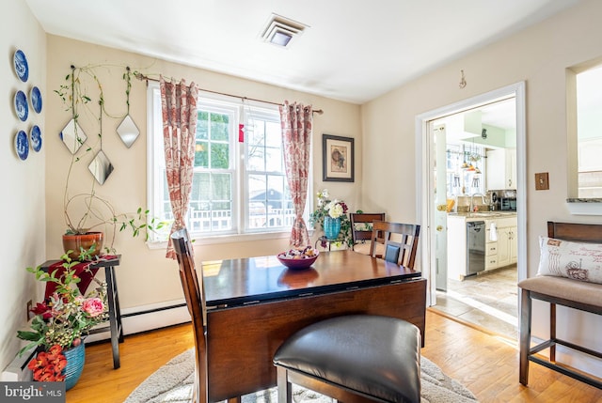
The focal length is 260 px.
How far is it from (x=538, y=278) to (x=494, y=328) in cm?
100

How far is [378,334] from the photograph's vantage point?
1.11 m

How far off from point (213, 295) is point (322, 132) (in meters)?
2.69

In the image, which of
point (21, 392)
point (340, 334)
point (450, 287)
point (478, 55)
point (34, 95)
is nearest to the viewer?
point (340, 334)

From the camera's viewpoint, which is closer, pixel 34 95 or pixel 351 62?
pixel 34 95

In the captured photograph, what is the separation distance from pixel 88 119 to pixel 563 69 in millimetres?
3662

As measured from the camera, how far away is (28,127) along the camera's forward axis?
178cm

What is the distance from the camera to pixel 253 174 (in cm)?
297

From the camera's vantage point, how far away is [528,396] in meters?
1.56

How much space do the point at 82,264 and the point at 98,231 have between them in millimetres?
474

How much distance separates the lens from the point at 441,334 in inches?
90.8

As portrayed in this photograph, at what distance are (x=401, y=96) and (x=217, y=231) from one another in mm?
2625

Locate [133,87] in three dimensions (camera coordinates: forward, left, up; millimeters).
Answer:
(2377, 1519, 1030)

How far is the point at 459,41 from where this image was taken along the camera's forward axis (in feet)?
7.30

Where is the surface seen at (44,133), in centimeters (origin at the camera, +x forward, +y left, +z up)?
(206, 201, 53)

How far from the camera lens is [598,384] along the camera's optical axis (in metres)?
1.43

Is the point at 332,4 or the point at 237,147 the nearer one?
the point at 332,4

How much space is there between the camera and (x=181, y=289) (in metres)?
2.56

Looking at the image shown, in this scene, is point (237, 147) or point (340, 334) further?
point (237, 147)

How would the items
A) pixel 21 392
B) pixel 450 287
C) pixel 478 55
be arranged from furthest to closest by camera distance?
pixel 450 287, pixel 478 55, pixel 21 392

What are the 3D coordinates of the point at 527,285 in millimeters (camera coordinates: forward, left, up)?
(1673, -1441, -533)

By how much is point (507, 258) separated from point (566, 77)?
3.37 m

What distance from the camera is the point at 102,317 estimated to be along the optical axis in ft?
6.14
